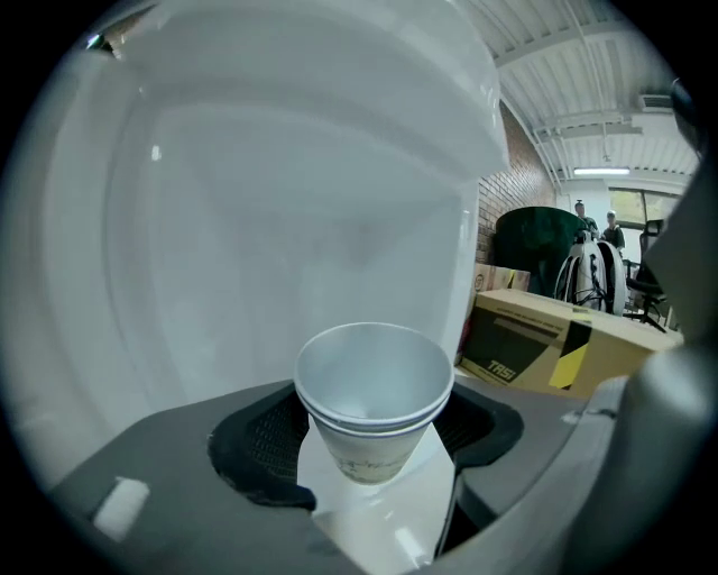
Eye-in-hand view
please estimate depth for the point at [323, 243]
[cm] Roughly 24 cm.
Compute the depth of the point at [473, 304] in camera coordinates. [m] Roughly 0.41 m.
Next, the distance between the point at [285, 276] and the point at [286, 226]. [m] Roughly 0.07 m.
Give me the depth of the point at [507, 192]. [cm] Roughly 106 cm.
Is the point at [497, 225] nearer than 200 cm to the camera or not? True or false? True.
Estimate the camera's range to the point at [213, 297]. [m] Roughly 0.19 m.
